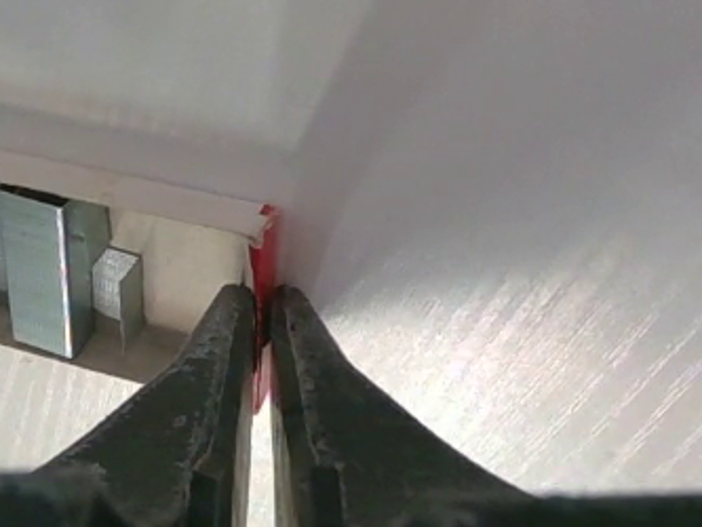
Q: For the log: distance between the point at (378, 232) and the point at (68, 277), in mm? No need to be exact. Digits only.
A: 54
Q: Quick sanity check: the point at (348, 201) more than 300 mm out from the camera? (Y/N)
A: N
Q: Which is closer: the point at (612, 420), the point at (591, 525)?
A: point at (591, 525)
Q: What's the camera's distance to the point at (667, 108), in mm? No need to be exact. Digits only.
A: 113
Q: Compute the norm of the vector from the point at (591, 525) to the point at (612, 420). In mm, please. No need to be exact. Digits only.
A: 117
Q: Depth to the point at (68, 277), please. In mm, please. No need to be exact. Digits only.
A: 151
